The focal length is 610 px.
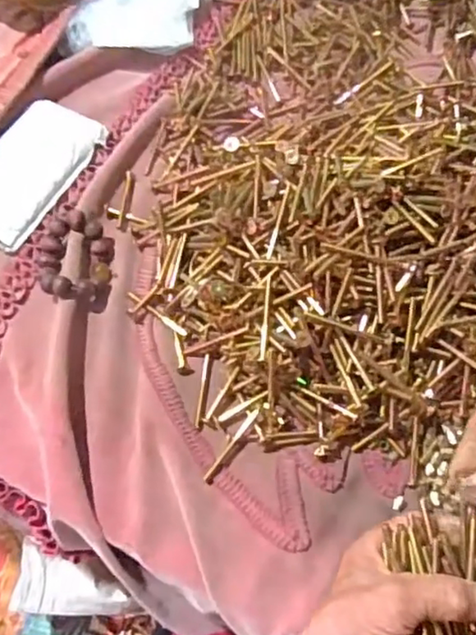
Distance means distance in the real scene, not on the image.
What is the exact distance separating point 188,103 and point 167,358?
0.925ft

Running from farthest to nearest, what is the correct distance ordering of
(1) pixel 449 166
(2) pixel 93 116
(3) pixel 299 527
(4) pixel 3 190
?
1. (2) pixel 93 116
2. (4) pixel 3 190
3. (1) pixel 449 166
4. (3) pixel 299 527

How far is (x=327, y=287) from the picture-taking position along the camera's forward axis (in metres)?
0.477

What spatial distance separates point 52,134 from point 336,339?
35.4 cm

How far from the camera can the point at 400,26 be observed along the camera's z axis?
27.61 inches

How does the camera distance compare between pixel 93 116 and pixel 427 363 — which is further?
pixel 93 116

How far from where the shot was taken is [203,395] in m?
0.496

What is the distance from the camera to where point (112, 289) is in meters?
0.535

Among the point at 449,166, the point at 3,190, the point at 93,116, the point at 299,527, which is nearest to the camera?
the point at 299,527

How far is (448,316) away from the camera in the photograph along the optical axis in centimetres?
47.1

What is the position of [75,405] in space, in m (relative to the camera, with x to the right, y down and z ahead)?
(-0.129, 0.071, 0.489)

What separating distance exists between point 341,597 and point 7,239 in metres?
0.413

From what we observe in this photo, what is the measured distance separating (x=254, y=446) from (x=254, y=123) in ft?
1.099

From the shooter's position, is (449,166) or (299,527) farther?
(449,166)

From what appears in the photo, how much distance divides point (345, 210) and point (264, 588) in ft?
0.992

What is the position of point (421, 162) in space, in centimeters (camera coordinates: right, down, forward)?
(15.3, -12.9, 50.9)

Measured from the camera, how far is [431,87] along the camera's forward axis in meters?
0.649

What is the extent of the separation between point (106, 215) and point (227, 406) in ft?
0.720

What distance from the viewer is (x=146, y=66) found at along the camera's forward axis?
67.8 centimetres

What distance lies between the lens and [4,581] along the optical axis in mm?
864

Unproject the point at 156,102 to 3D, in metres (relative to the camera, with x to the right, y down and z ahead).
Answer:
(-0.083, -0.221, 0.636)

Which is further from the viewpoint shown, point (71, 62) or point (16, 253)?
point (71, 62)

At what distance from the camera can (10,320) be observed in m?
0.530
